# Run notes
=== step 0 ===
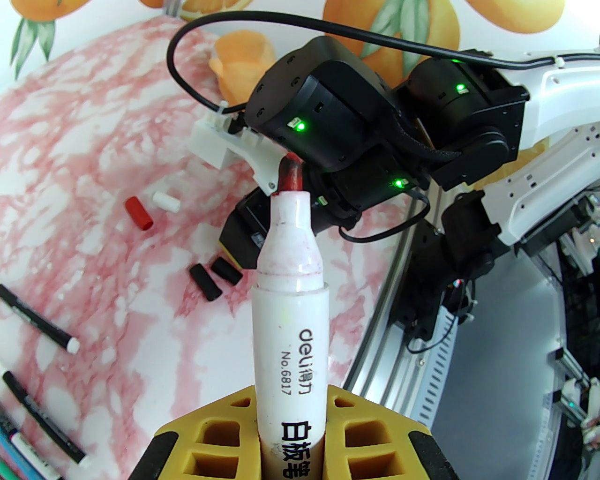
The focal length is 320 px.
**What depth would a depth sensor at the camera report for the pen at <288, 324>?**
5.8 centimeters

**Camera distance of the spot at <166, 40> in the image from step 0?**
50.5 centimeters

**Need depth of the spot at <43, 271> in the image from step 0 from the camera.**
24.0 centimeters

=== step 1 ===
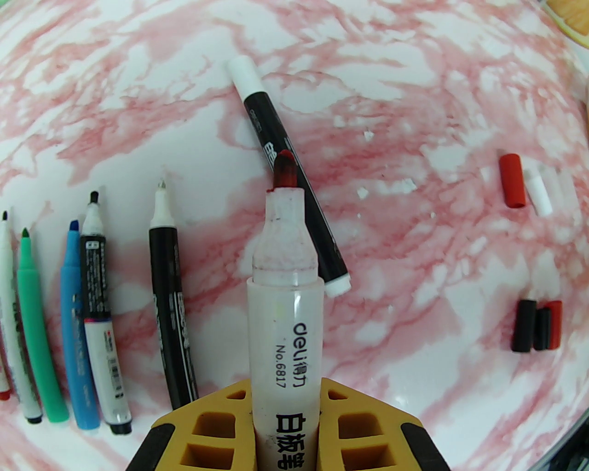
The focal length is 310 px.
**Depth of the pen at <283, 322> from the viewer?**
5.8 centimeters

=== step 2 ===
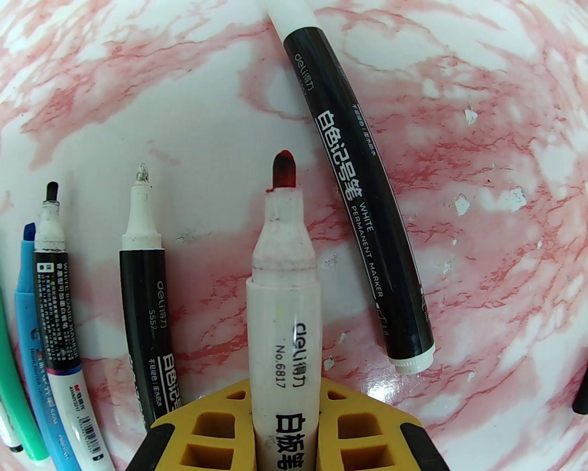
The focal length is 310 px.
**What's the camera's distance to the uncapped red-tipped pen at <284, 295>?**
5.6 centimeters

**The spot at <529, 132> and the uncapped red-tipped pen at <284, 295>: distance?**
12.9 centimeters

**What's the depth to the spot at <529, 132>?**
9.6 centimeters

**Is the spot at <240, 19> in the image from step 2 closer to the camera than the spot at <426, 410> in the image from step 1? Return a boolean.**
True

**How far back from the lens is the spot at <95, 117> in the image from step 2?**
9.6 centimeters

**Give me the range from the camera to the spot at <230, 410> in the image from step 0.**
7.3 centimeters

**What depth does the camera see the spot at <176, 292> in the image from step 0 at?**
29.0 centimeters

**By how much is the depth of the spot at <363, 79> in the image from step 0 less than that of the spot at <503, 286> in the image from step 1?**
2.5 centimeters

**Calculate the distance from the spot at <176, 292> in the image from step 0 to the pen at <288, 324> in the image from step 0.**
25.9 centimeters

